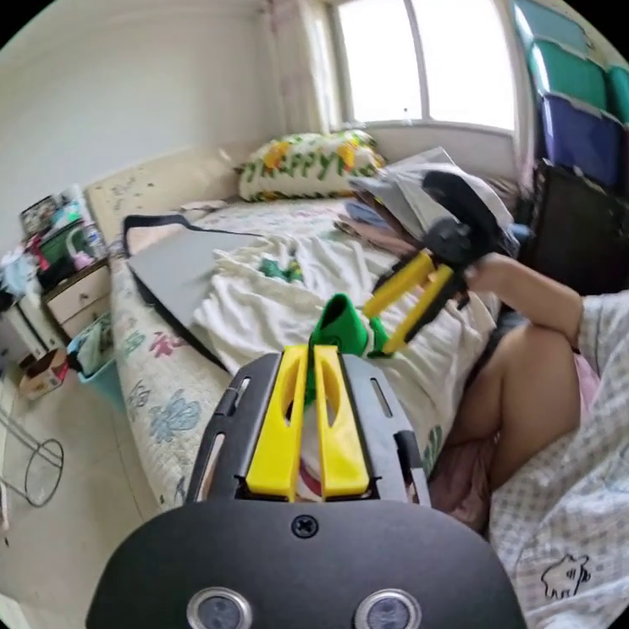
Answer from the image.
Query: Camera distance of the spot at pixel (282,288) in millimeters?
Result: Around 444 mm.
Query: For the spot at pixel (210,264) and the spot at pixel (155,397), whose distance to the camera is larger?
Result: The spot at pixel (210,264), I'd say.
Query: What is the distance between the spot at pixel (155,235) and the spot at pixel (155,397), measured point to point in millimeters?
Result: They're about 1310 mm apart.
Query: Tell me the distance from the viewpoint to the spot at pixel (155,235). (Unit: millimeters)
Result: That's 1204 mm.
